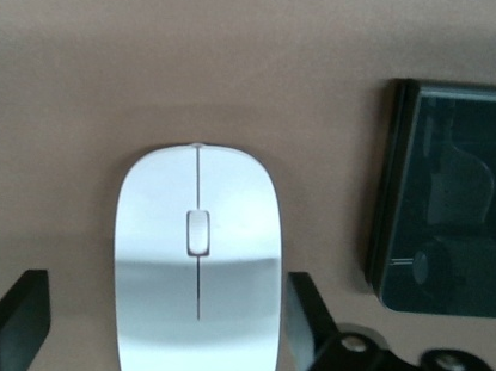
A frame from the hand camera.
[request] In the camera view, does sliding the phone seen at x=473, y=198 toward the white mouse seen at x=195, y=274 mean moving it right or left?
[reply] left
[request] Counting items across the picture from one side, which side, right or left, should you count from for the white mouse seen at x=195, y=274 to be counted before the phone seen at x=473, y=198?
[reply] left
